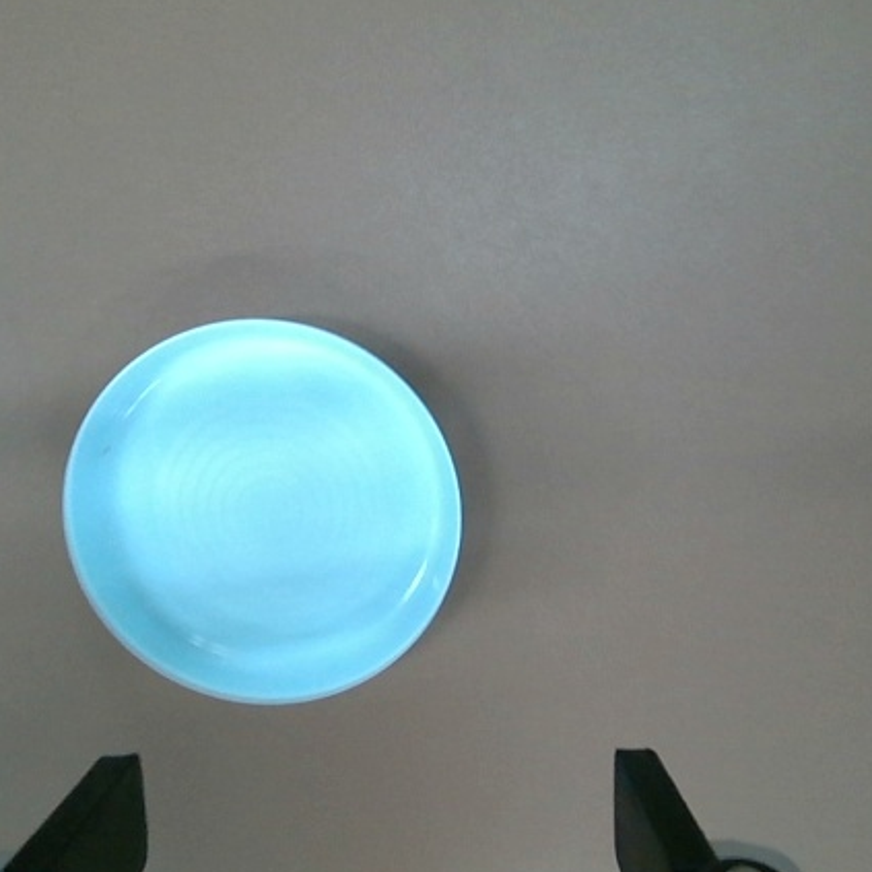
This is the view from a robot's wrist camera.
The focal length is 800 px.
the plate at pixel (264,510) side relative to gripper (left/right)	Left.
required vertical TCP shift to the plate at pixel (264,510), wrist frame	17 millimetres up.
axial distance tip to the plate at pixel (264,510)	227 millimetres.
